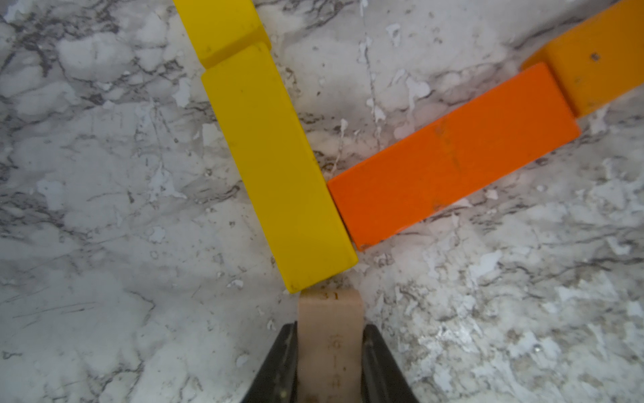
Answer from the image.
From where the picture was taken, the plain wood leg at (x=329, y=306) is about 9cm away.
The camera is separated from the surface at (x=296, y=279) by 9cm.
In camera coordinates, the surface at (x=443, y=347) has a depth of 10cm.
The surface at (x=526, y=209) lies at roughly 10cm from the camera.
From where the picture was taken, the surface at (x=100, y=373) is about 11cm away.
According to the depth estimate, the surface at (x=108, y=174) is 11cm from the camera.
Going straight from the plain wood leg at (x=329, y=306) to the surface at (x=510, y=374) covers 9cm.
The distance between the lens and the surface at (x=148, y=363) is 11cm.
